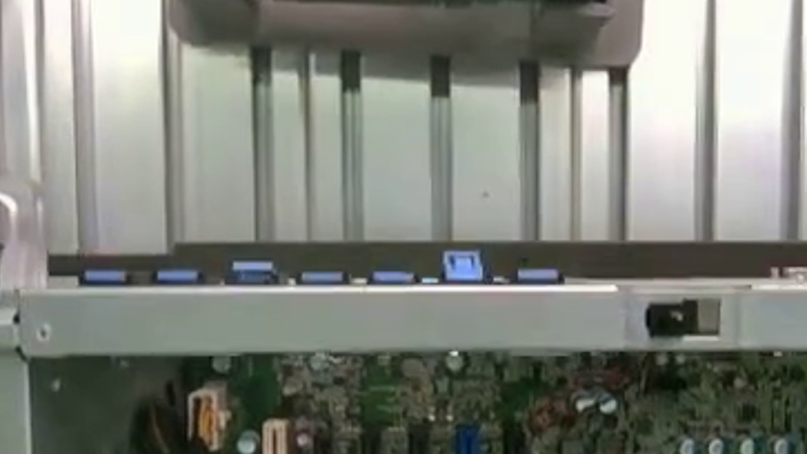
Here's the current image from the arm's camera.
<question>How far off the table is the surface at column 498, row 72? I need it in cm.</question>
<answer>0.0 cm</answer>
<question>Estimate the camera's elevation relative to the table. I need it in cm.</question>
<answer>39.8 cm</answer>
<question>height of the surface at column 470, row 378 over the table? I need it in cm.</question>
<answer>1.9 cm</answer>
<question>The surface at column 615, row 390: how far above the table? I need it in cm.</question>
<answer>2.0 cm</answer>
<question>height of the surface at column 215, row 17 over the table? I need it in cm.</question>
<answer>1.7 cm</answer>
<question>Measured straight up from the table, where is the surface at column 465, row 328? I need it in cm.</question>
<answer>16.9 cm</answer>
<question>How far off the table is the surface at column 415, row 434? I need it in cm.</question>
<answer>1.9 cm</answer>
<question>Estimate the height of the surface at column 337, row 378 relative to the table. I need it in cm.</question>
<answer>1.9 cm</answer>
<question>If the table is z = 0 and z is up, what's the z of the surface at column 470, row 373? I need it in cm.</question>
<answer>1.9 cm</answer>
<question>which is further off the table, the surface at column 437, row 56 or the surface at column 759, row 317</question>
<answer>The surface at column 759, row 317</answer>
